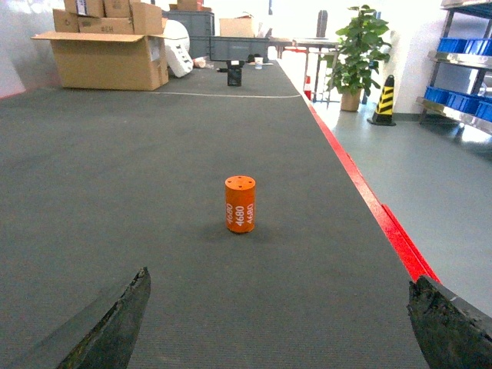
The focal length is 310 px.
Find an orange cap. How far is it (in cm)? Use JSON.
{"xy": [240, 203], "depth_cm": 44.9}
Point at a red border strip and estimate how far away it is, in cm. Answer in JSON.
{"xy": [384, 219], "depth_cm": 52.7}
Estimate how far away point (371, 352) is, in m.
0.307
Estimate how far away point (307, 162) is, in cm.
75.6
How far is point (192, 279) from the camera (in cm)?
38.8
